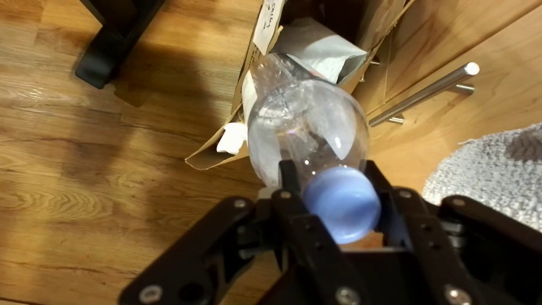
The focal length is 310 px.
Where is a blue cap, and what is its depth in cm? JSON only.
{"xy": [343, 203], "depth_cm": 13.4}
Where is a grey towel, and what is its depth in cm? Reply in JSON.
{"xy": [491, 178], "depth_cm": 16.4}
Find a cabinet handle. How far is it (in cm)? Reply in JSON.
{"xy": [427, 93], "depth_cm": 29.8}
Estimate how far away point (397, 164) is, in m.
0.408
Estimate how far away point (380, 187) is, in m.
0.143
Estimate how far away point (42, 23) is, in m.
0.861
